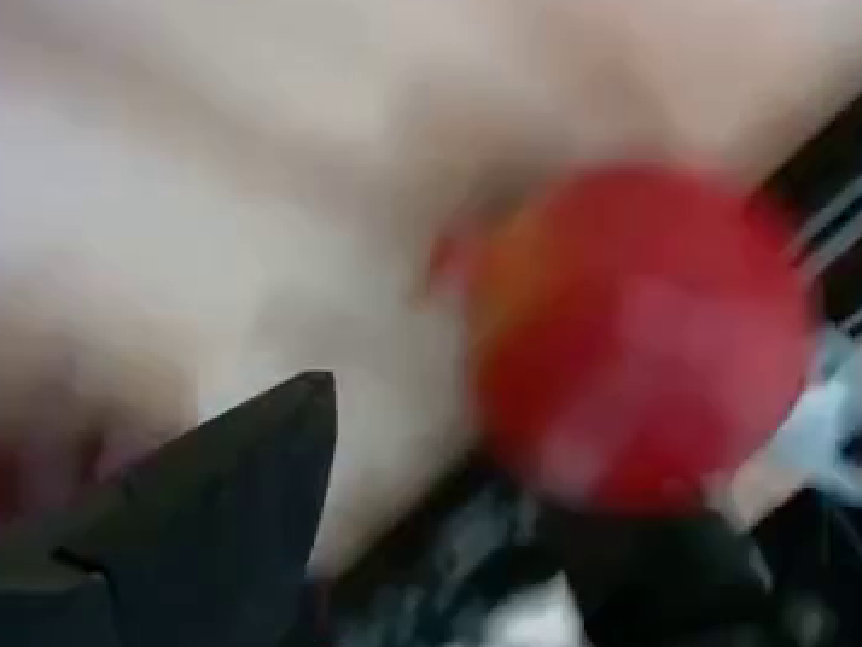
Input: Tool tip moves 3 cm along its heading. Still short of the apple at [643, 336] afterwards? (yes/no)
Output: Yes
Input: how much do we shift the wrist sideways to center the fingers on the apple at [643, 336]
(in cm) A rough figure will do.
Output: 1 cm right
